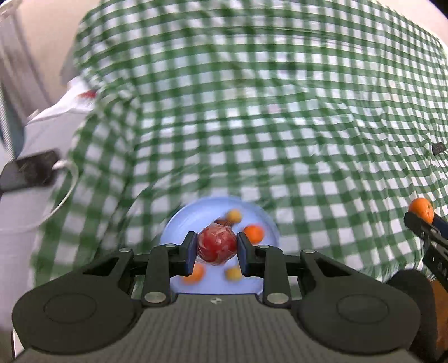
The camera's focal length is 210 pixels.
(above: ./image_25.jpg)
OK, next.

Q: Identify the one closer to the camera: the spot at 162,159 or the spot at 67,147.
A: The spot at 67,147
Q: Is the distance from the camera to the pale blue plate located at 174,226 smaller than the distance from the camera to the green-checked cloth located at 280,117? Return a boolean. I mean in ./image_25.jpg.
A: True
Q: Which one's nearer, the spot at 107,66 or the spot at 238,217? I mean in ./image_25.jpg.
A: The spot at 238,217
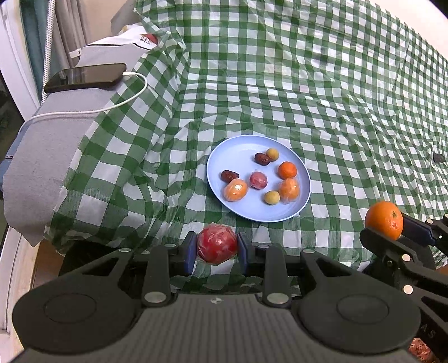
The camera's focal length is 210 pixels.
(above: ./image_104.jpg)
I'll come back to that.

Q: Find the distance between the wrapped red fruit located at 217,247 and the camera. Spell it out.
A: Fourteen centimetres
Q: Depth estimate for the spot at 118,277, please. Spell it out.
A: Seven centimetres
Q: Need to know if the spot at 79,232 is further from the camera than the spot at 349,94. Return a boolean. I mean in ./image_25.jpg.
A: False
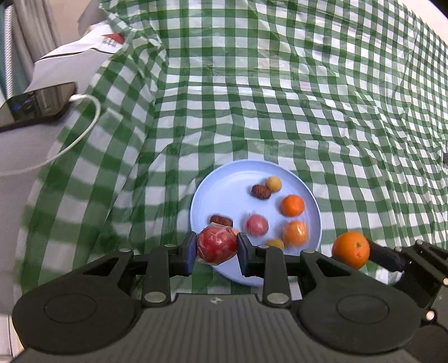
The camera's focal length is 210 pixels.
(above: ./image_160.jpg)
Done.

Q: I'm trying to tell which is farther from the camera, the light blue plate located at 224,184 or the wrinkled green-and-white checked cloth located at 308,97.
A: The wrinkled green-and-white checked cloth
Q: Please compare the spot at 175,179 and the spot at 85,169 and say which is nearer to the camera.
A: The spot at 85,169
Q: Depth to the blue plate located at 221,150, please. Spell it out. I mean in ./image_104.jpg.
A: Forty-one centimetres
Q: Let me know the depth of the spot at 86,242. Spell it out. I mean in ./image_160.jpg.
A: Eighteen centimetres
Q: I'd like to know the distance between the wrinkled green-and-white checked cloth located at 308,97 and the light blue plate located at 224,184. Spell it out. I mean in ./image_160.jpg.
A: Thirty-seven centimetres
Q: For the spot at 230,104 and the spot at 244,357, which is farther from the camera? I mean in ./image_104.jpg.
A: The spot at 230,104
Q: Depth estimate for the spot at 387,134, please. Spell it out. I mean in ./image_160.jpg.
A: Forty-four centimetres
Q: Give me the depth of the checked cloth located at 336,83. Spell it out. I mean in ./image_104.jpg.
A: Fifty-nine centimetres
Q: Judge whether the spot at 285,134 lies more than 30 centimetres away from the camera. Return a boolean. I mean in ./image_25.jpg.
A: True
